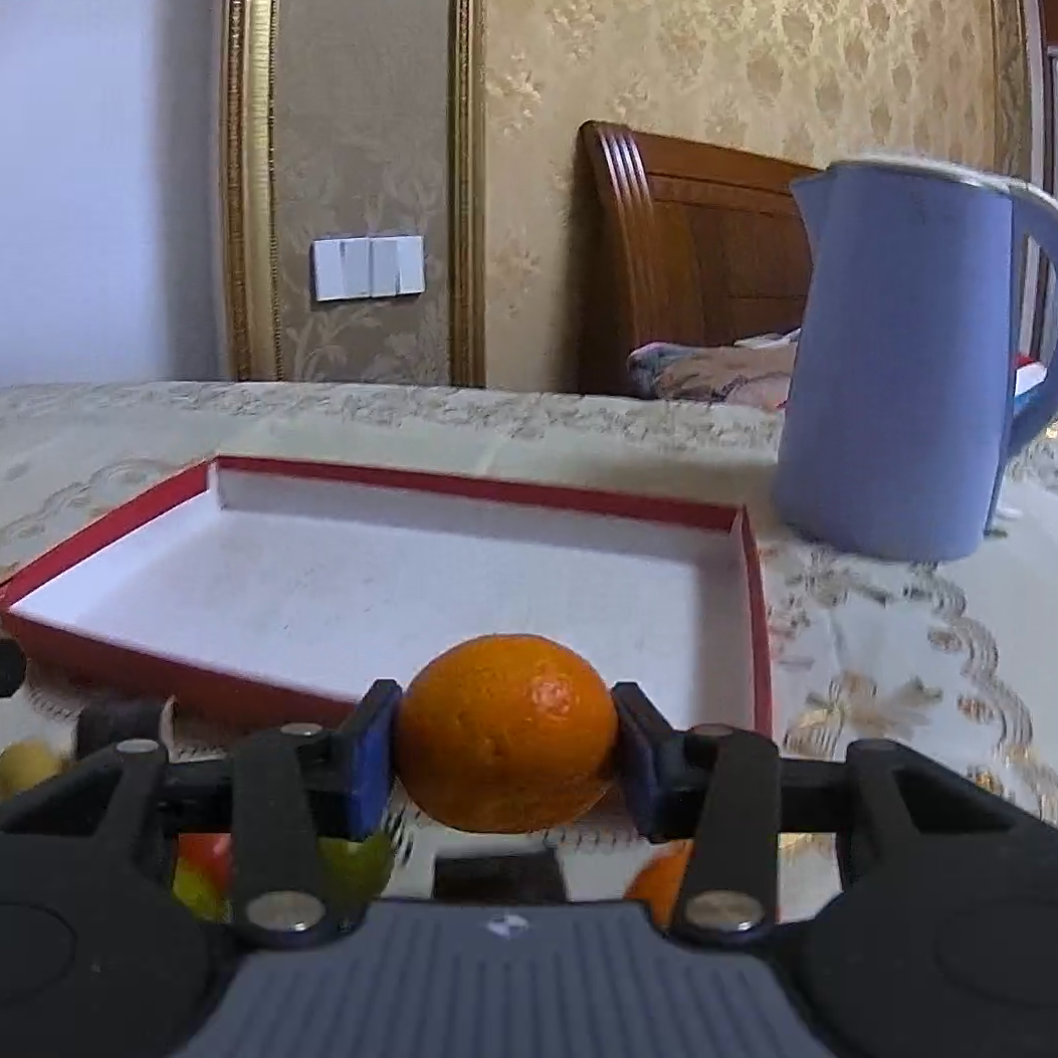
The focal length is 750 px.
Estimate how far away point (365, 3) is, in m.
0.910
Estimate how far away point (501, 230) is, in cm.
120.2
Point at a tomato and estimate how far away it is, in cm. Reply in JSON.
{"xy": [199, 850], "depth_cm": 17.2}
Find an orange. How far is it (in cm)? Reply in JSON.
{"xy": [505, 727], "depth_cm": 11.4}
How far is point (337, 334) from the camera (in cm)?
107.0
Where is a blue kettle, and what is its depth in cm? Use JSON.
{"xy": [902, 428], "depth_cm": 37.9}
